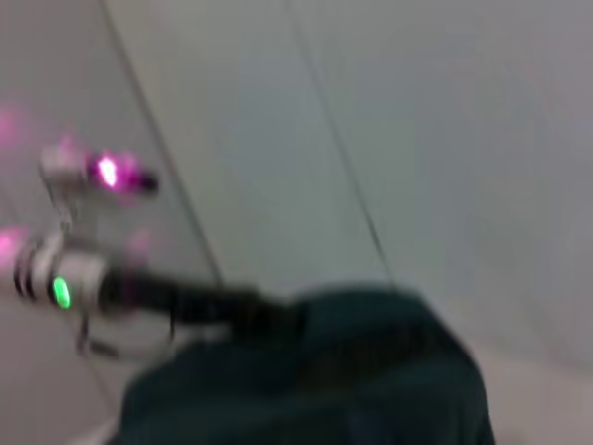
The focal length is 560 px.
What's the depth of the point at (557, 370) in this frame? I'd estimate 50.9 centimetres.
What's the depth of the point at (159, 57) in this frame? I'd estimate 109.5 centimetres.
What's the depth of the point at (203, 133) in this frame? I'd estimate 100.7 centimetres.
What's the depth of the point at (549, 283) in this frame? I'd estimate 47.5 centimetres.
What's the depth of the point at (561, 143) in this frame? I'd estimate 41.7 centimetres.
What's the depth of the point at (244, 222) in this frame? I'd estimate 103.2 centimetres.
